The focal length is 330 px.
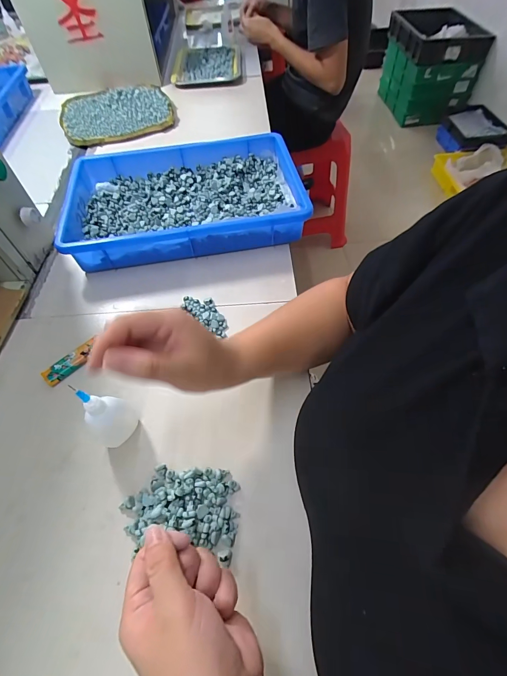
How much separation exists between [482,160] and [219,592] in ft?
8.43

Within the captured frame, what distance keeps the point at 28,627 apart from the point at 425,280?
415mm

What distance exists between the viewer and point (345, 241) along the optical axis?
170.7cm

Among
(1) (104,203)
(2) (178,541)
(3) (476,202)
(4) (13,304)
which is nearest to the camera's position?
(3) (476,202)

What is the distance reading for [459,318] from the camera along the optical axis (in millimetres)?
184

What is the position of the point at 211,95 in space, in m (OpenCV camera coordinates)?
(-0.117, -0.667, 0.913)

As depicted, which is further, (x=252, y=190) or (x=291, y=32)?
(x=291, y=32)

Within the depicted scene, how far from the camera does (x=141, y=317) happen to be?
244 millimetres

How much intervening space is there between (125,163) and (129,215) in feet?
0.39

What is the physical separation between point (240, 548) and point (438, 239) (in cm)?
30.1

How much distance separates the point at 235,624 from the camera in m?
0.22

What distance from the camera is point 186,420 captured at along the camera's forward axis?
1.228 feet

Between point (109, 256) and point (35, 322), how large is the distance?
0.14 m

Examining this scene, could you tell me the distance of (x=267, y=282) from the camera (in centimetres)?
48.5

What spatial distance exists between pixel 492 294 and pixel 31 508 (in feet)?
1.38

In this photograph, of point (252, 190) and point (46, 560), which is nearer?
point (46, 560)

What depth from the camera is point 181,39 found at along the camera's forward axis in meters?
1.40

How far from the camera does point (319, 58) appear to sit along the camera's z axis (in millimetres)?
960

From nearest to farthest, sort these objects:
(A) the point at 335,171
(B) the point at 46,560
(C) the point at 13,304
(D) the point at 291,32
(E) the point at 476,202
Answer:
(E) the point at 476,202 < (B) the point at 46,560 < (C) the point at 13,304 < (D) the point at 291,32 < (A) the point at 335,171

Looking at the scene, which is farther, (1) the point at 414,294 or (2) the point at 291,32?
(2) the point at 291,32

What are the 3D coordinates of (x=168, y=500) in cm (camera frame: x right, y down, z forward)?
(-8.0, 15.4, 31.5)

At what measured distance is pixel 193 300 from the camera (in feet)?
1.53

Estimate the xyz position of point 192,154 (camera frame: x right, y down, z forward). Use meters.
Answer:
(-0.111, -0.336, 0.605)
